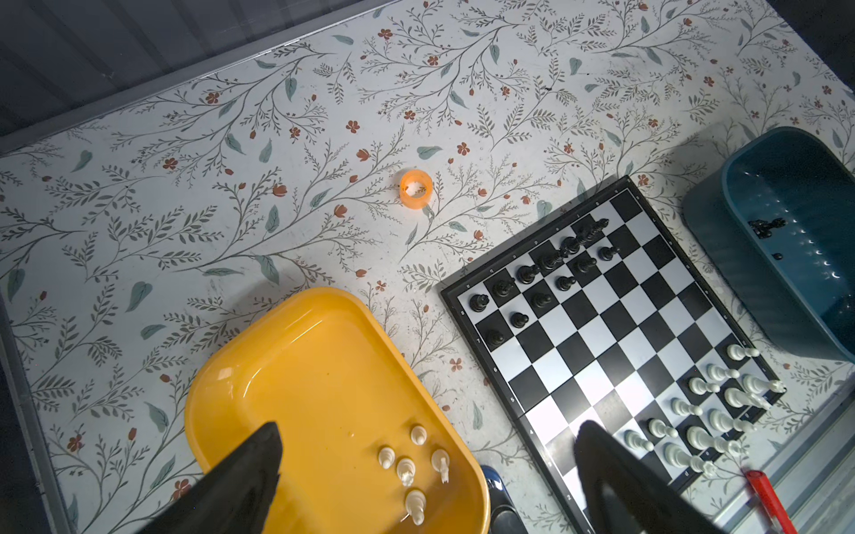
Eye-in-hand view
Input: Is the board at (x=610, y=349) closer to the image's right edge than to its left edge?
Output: yes
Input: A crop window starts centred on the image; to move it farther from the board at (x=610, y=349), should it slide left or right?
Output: left
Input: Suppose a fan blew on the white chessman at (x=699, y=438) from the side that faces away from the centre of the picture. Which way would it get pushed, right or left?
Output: left
